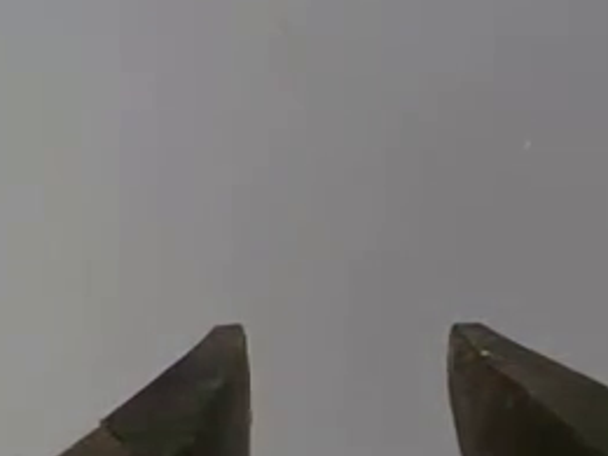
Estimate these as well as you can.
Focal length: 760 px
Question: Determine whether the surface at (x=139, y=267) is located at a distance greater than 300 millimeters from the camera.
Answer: No

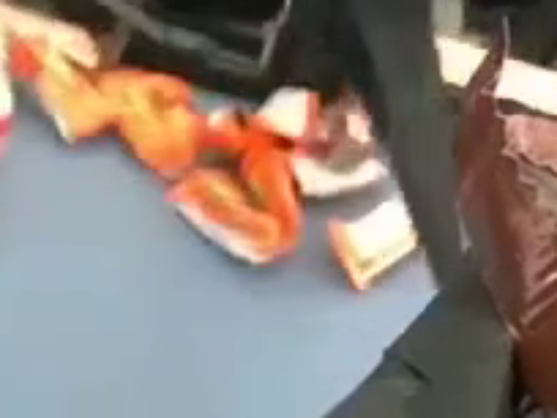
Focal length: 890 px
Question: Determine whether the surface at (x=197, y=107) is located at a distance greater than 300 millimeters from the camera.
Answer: Yes

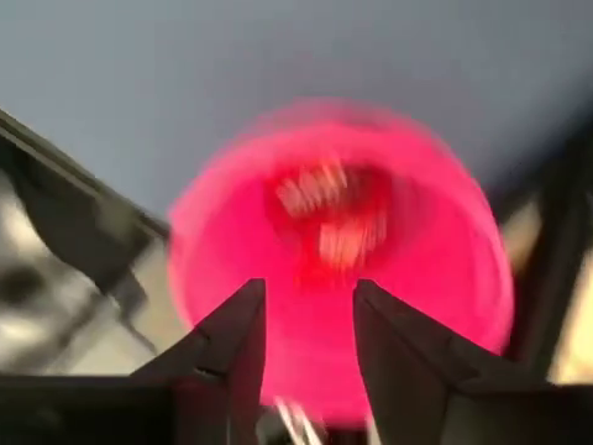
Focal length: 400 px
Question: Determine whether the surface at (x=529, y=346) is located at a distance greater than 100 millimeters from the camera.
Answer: Yes

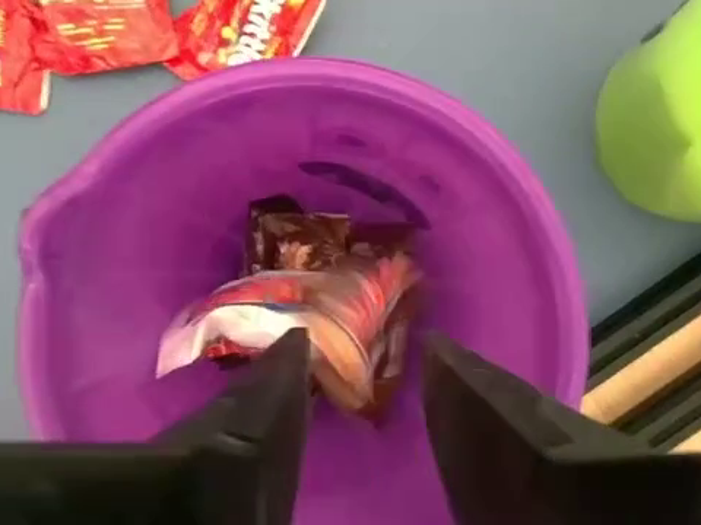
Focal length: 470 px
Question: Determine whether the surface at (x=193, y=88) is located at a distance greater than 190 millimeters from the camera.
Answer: No

